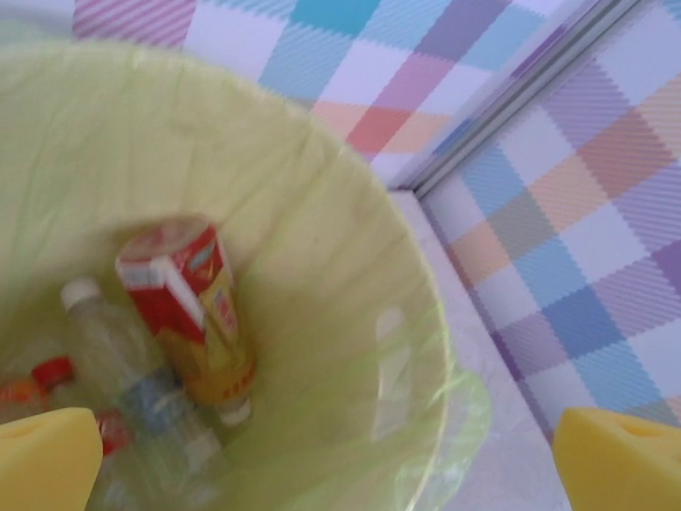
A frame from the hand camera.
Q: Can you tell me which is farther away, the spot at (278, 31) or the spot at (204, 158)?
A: The spot at (278, 31)
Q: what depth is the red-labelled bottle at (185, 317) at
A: 316 millimeters
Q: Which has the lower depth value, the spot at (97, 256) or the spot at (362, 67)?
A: The spot at (97, 256)
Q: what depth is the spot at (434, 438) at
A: 207 millimeters
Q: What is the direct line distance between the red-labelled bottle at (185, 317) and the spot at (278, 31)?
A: 281 millimeters
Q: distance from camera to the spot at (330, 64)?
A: 492 millimeters
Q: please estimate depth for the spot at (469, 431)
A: 211 millimeters
